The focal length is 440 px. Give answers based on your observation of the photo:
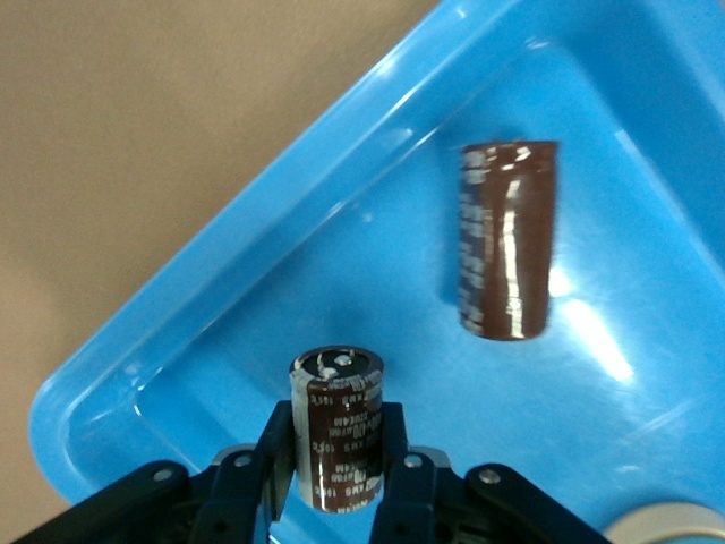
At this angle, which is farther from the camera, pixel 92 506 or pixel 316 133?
pixel 316 133

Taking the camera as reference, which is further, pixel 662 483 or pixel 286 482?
pixel 662 483

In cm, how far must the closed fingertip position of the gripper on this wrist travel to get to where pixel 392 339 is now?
4.4

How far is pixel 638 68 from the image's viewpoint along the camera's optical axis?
0.129 metres

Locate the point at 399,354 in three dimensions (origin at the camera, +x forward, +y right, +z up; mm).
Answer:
(173, 13, -30)

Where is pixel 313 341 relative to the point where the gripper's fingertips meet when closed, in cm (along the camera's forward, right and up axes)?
(0.9, -1.0, 3.7)

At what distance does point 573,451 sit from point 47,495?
23.7 centimetres

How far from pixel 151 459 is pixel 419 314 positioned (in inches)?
4.94

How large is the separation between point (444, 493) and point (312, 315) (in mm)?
82

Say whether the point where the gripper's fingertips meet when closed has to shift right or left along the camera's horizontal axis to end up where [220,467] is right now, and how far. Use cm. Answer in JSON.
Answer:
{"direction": "left", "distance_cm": 2.8}

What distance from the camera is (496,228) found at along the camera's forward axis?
12.9 centimetres

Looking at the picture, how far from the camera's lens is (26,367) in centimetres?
18.4

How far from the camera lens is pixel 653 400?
17.3 cm

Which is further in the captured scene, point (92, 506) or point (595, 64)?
point (595, 64)

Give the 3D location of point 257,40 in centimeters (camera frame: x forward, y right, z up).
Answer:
(14.7, -3.6, 8.0)

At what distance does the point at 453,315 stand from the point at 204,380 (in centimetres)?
10.4

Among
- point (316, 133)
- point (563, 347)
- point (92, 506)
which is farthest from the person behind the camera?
point (563, 347)

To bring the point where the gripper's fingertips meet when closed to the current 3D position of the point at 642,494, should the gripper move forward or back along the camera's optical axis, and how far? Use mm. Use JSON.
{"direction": "forward", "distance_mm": 21}

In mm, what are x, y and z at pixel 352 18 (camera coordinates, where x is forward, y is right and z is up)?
(144, -4, 85)

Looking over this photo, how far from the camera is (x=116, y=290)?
0.568 feet

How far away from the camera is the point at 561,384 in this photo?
0.173 m

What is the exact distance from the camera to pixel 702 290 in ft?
0.525

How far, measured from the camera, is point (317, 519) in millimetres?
197

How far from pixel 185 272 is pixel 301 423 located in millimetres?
59

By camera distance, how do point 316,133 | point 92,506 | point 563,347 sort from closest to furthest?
point 92,506, point 316,133, point 563,347

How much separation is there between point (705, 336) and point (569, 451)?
69 mm

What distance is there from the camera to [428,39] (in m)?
0.115
